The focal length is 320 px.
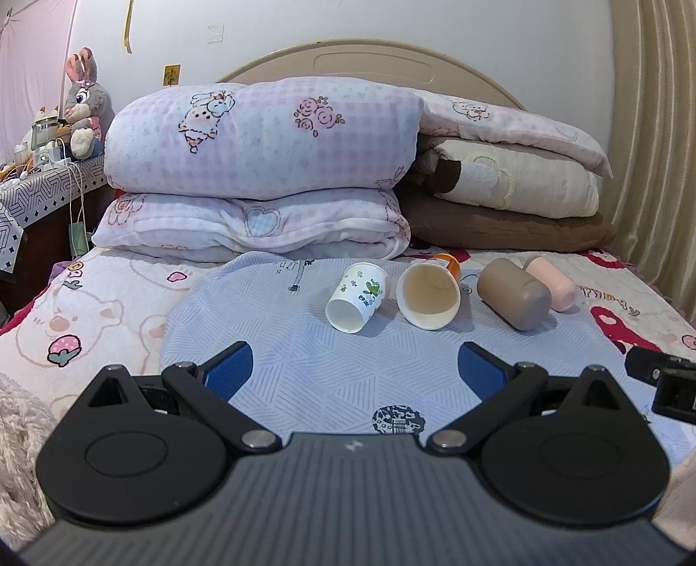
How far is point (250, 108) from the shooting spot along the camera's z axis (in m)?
0.498

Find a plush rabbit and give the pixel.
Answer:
(85,105)

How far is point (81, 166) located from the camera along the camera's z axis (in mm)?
869

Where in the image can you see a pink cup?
[553,284]

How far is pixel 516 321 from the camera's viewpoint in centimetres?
40.5

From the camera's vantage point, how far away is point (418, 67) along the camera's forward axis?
3.013ft

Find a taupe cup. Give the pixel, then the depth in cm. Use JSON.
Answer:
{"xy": [513, 301], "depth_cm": 40.7}

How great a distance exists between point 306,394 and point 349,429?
60mm

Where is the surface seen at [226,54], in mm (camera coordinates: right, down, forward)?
(-464, -798, 941)

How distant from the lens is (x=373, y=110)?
51.3cm

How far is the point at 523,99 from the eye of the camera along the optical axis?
100.5cm

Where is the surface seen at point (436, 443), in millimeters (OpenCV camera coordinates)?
(17, 36, 59)

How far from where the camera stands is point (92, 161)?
0.939m

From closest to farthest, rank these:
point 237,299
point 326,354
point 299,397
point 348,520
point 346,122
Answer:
point 348,520
point 299,397
point 326,354
point 237,299
point 346,122

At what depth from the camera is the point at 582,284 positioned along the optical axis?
1.986ft

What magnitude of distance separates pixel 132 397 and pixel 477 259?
2.310ft

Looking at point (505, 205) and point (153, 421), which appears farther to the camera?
point (505, 205)

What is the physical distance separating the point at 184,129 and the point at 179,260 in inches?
9.95

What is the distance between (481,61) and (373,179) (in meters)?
0.835

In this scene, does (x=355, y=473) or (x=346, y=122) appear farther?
(x=346, y=122)

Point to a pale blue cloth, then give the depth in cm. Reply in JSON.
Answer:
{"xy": [313, 375], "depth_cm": 33.2}
